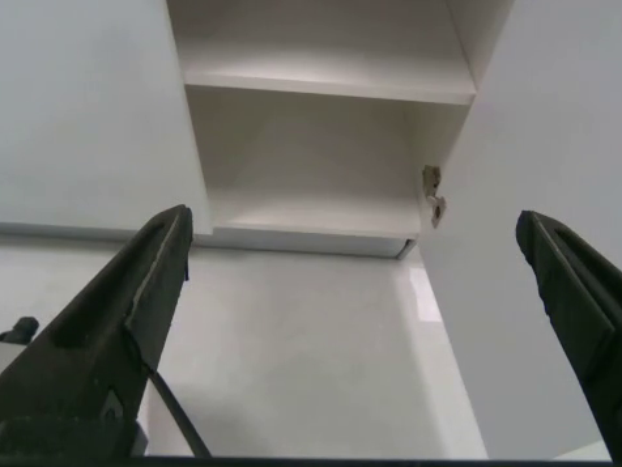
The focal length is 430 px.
1. At what distance from the camera does the open cabinet near 316,141 appear? Tell me briefly.
Roughly 0.861 metres.
2. How far do you reckon the open cabinet near 316,141 is from the spot at 307,357? Tell me briefly.
Approximately 0.418 metres.
3. Range to the spot at 362,383? Tell me briefly.
Estimated at 0.714 metres.
4. Depth of the spot at 322,126 from the viewer? Tell me briefly.
The spot at 322,126 sits about 0.888 metres away.
5. Compute the depth of the spot at 554,136 in camera coordinates. Tell me briefly.
Roughly 0.397 metres from the viewpoint.
